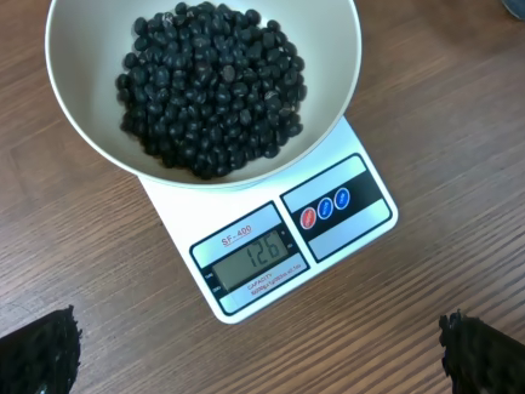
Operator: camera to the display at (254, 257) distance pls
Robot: 276 mm.
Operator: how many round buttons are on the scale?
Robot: there are three round buttons.
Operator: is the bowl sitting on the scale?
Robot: yes, it's on the scale
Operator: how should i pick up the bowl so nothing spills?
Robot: keep it level and lift slowly
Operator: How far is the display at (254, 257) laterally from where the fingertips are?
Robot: 11 mm to the left.
